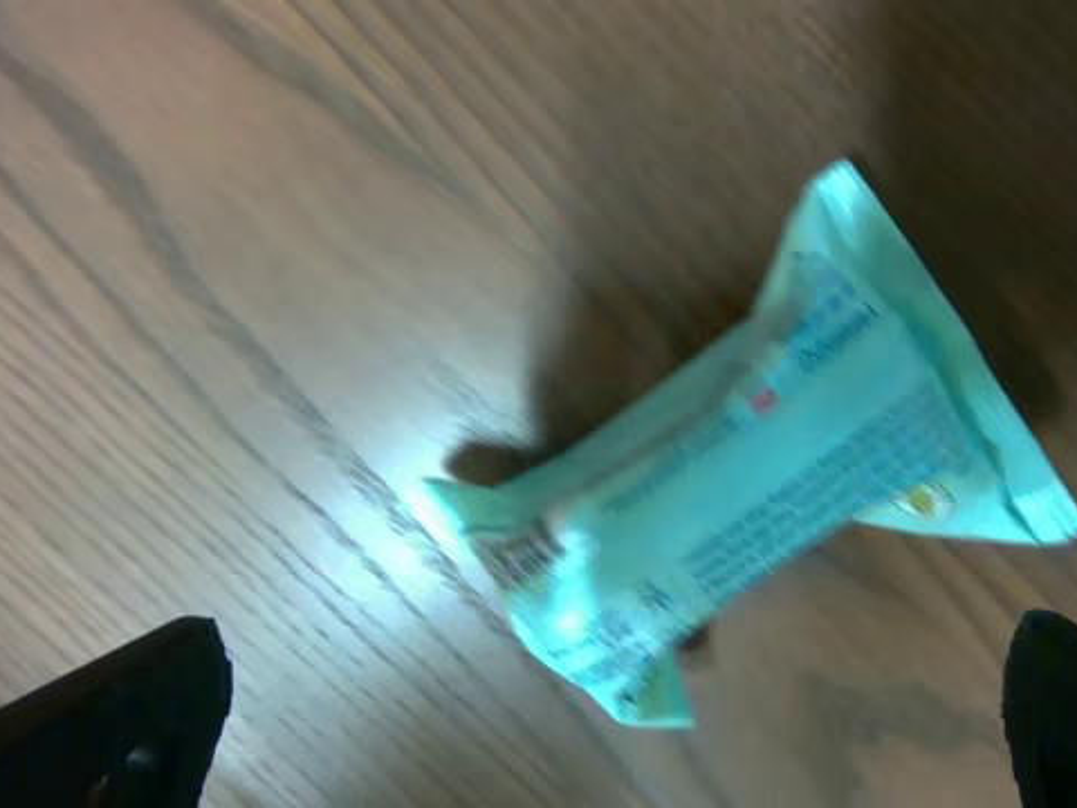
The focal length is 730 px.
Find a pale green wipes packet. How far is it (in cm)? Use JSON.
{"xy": [838, 418], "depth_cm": 13.3}
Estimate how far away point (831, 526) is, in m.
0.131
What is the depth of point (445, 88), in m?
0.172
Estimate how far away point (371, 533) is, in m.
0.188
